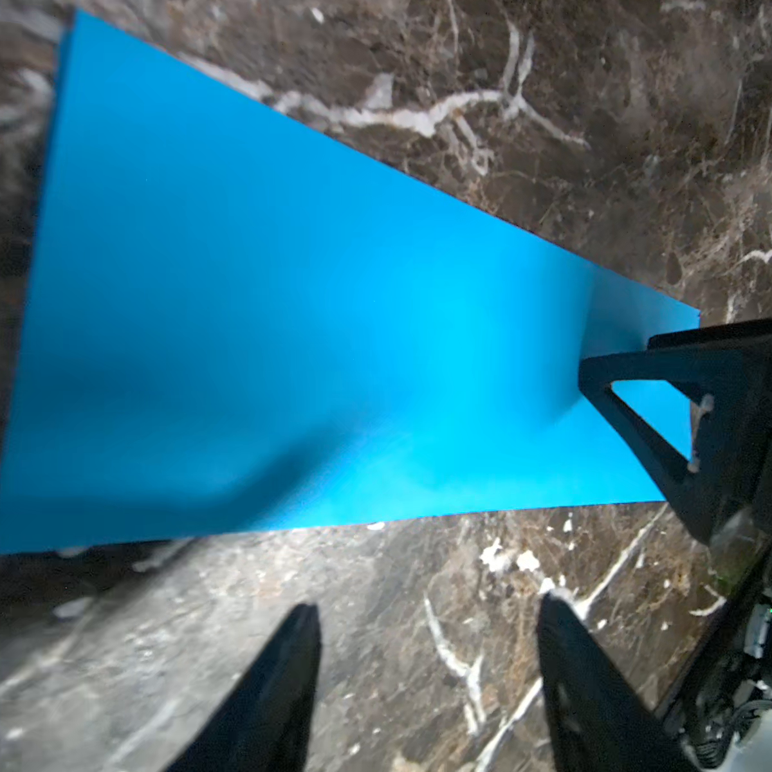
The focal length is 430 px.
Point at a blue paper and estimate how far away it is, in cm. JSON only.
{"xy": [302, 344], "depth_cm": 12.5}
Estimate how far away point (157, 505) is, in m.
0.11
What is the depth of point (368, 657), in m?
0.15
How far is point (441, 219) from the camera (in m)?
0.15
